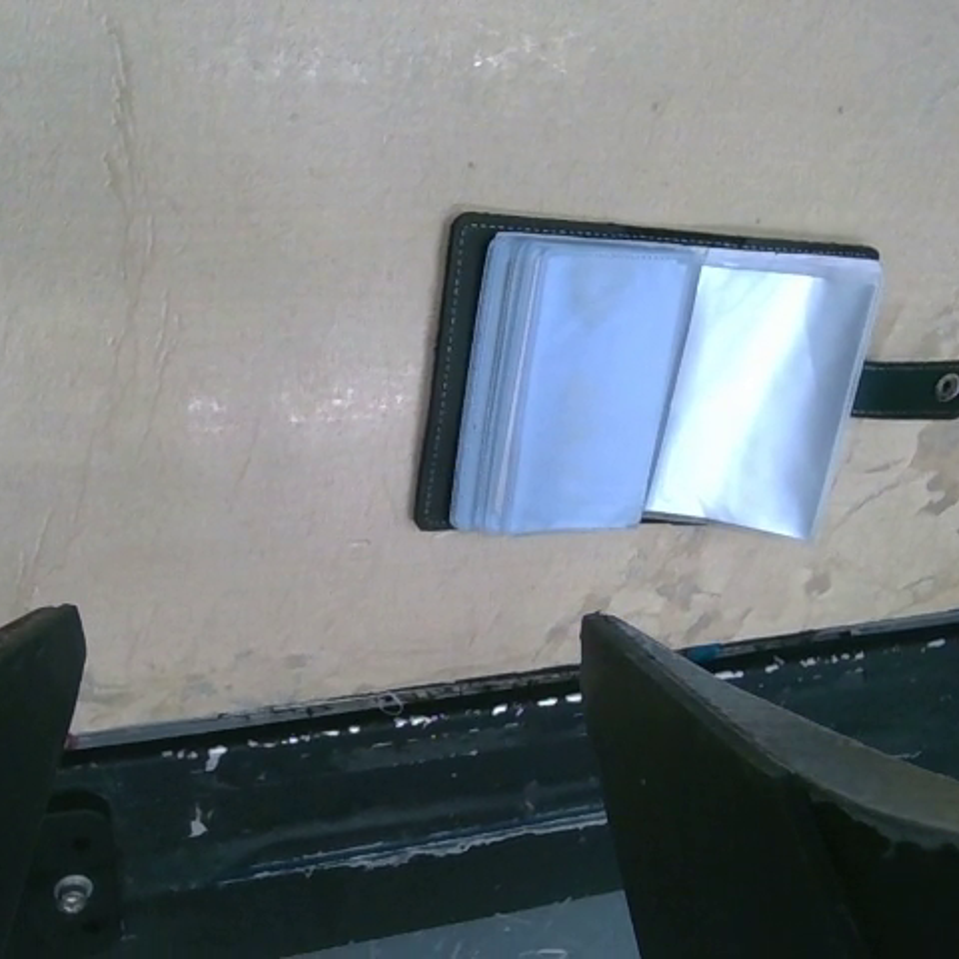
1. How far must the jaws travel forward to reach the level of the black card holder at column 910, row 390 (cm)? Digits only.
16.1
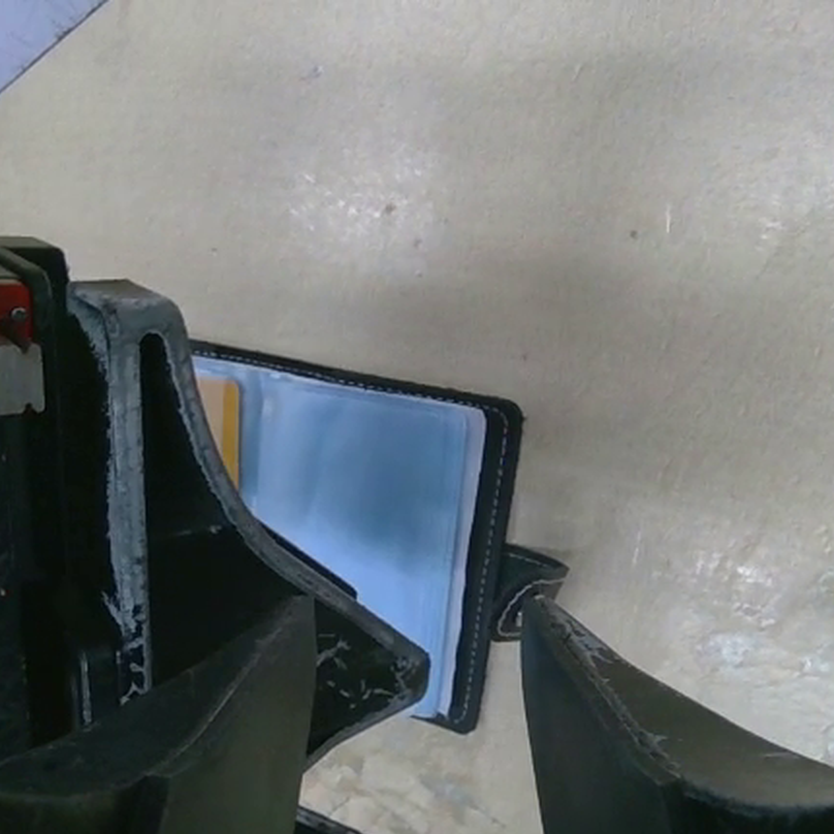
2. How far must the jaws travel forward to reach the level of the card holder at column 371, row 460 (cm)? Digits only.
9.0
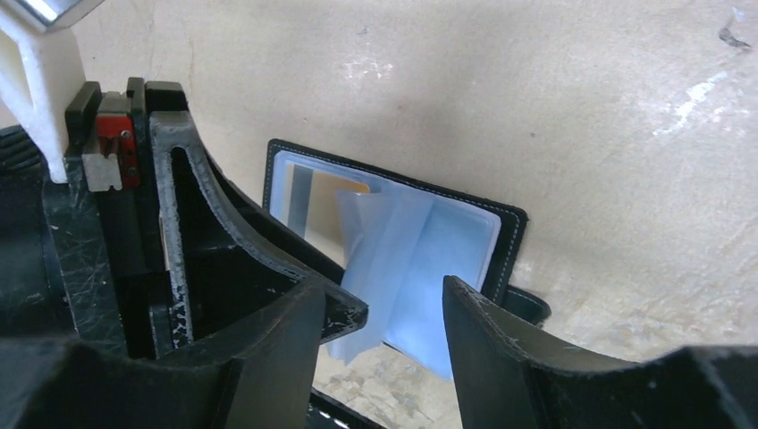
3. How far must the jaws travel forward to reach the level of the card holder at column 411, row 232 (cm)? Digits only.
5.3
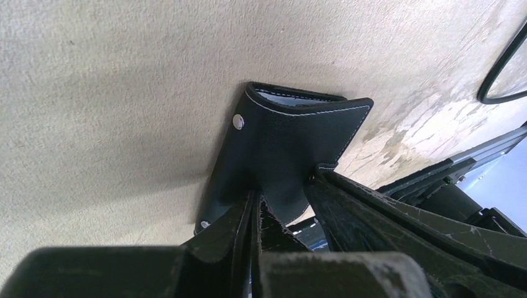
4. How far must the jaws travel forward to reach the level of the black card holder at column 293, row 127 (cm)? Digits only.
0.8
